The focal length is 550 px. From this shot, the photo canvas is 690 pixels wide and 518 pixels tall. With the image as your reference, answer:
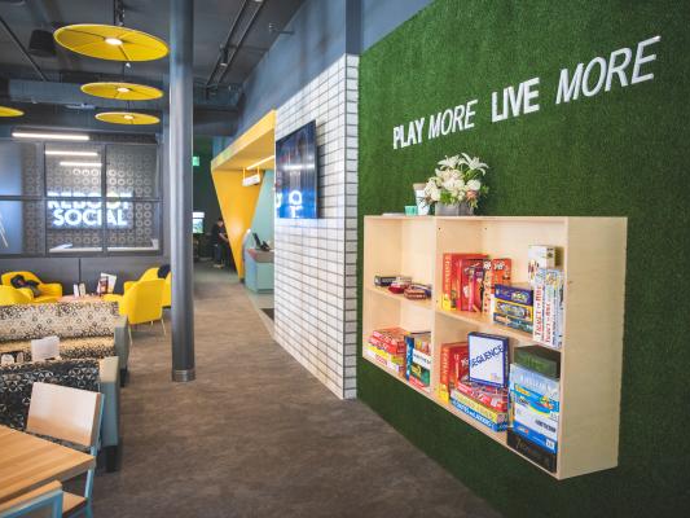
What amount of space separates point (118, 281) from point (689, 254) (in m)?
9.96

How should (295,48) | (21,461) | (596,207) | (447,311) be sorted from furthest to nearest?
1. (295,48)
2. (447,311)
3. (596,207)
4. (21,461)

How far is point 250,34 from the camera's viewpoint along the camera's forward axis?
303 inches

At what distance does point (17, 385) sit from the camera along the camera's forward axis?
11.3 ft

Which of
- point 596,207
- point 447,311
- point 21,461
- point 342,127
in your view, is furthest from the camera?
point 342,127

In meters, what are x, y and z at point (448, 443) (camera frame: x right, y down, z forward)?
(0.70, 1.25, 3.76)

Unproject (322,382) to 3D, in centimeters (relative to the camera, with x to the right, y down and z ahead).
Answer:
(-23, 126, 563)

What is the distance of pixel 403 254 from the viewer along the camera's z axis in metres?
4.21

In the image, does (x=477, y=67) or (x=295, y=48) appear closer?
(x=477, y=67)

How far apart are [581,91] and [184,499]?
3162 mm

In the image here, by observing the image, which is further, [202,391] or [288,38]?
[288,38]

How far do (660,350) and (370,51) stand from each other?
11.6 ft

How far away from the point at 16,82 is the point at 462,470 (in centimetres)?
1041

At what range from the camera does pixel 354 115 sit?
5072 millimetres

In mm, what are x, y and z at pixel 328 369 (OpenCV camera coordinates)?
(-170, 1106, 5506)

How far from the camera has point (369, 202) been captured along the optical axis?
4.87m

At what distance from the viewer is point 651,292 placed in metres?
2.30

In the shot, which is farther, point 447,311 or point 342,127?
point 342,127

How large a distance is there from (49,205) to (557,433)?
1175cm

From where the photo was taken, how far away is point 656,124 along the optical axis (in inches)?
88.5

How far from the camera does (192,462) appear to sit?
3.84 m

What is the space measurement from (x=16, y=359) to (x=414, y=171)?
3.36 meters

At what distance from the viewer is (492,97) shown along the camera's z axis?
322 centimetres
